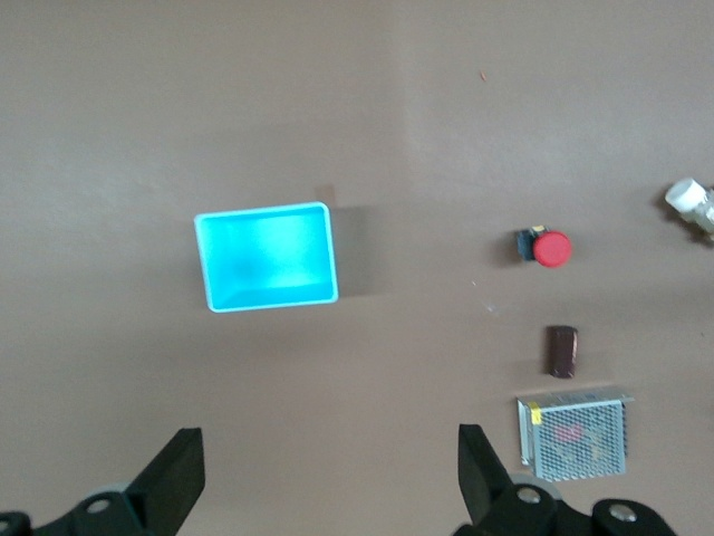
(1) Which way and how far, horizontally and vertically, to line the fingers up with the red button?
A: left: 0.21 m, down: 0.06 m
B: left: 0.21 m, up: 0.06 m
C: right: 0.21 m, up: 0.06 m
D: right: 0.21 m, down: 0.06 m
Solution: C
(2) What forward distance along the gripper's axis separates the fingertips from the red button?
A: 0.20 m
B: 0.14 m
C: 0.09 m
D: 0.30 m
Solution: D
